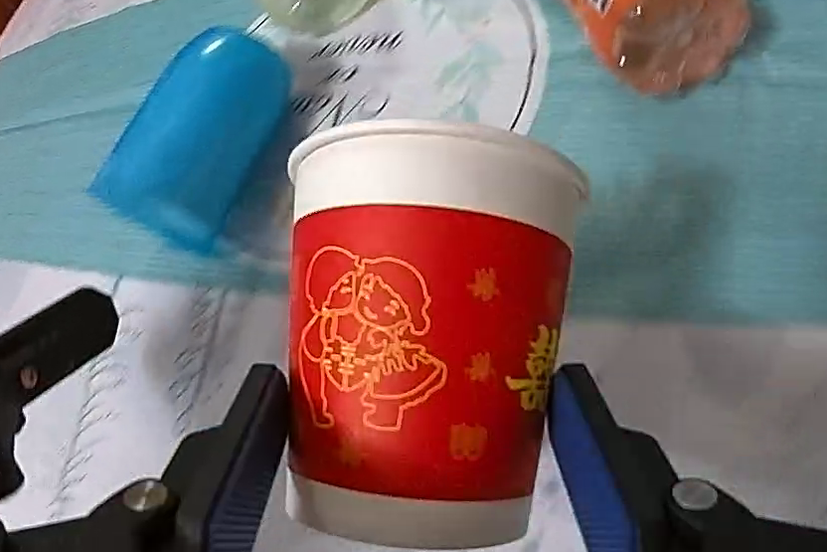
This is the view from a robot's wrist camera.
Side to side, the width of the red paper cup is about 49 mm.
